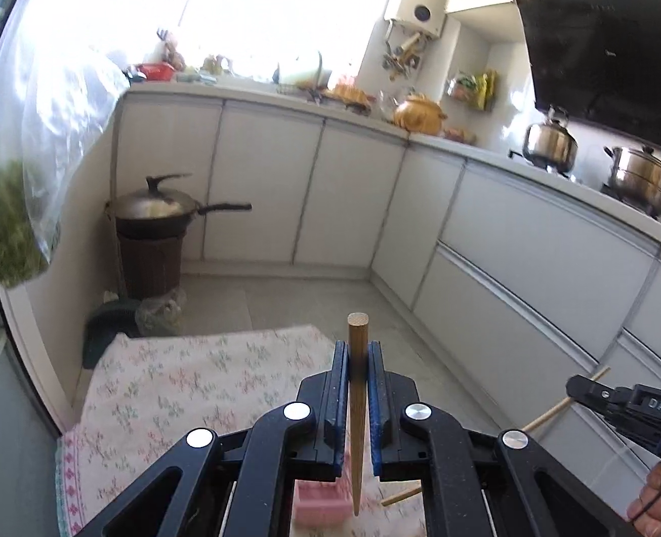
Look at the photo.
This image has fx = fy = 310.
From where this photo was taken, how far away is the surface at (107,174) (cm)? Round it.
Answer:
87 cm
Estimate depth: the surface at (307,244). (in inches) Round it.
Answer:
55 in
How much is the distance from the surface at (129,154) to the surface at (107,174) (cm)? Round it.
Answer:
12 cm
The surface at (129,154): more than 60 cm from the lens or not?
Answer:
yes
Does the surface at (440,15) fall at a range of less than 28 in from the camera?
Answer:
no
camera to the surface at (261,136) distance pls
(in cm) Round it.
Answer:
109 cm
